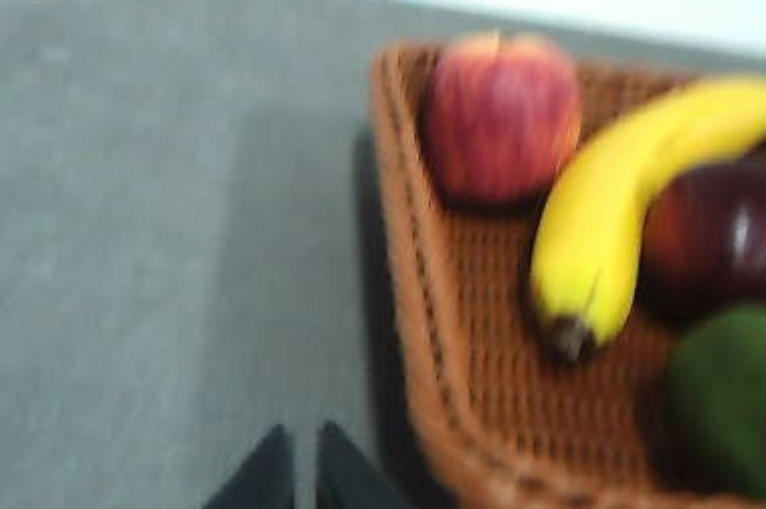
ok so the red apple at (504, 116) and the woven wicker basket at (453, 332), which one is further away from the camera in this shot
The red apple
From this photo, how wide is the red apple at (504, 116)?
67 mm
I'm wondering how far the red apple at (504, 116) is from the yellow banana at (629, 198).
60 mm
